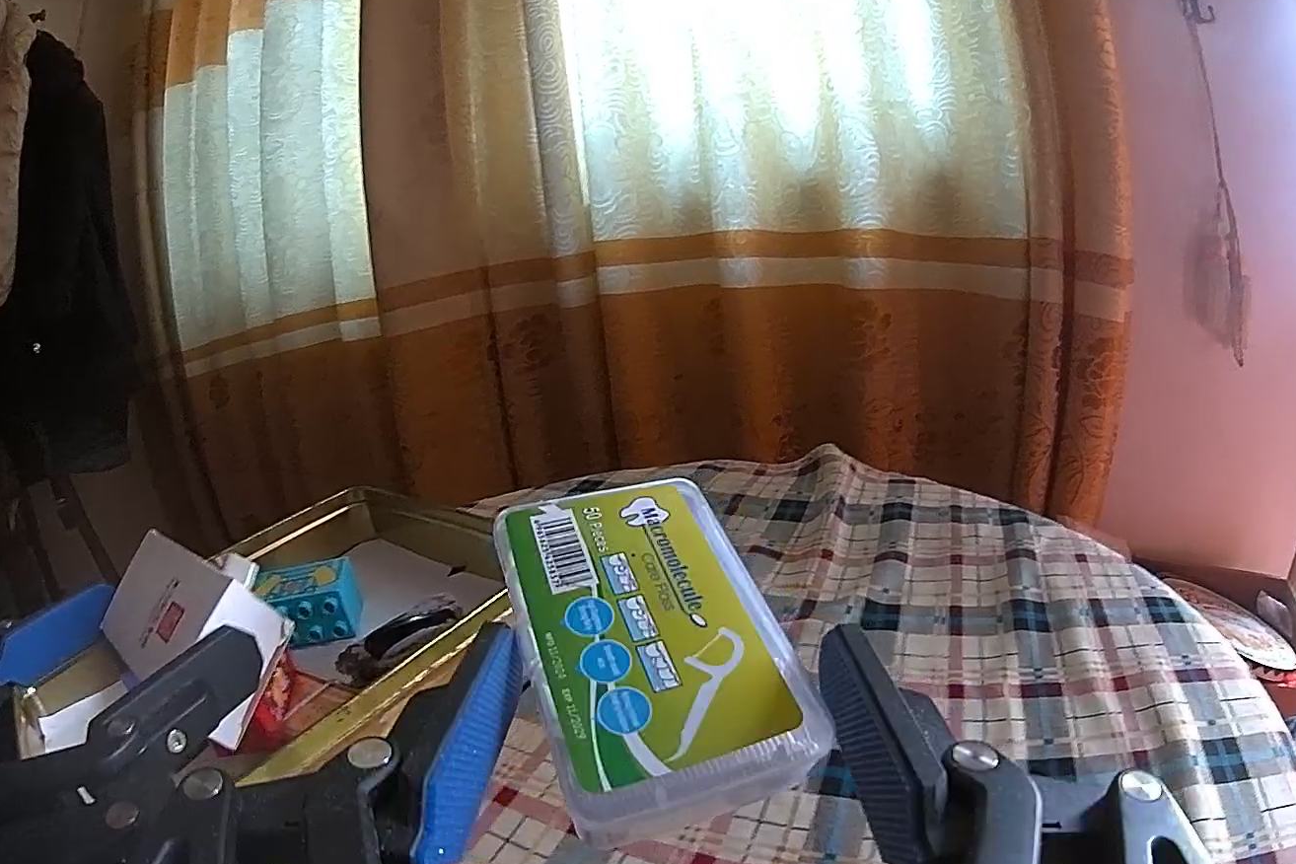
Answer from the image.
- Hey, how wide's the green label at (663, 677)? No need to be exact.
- Approx. 41 mm.
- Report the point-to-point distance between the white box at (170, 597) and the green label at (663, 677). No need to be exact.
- Approx. 137 mm.
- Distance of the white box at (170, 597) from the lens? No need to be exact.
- Approx. 122 mm.
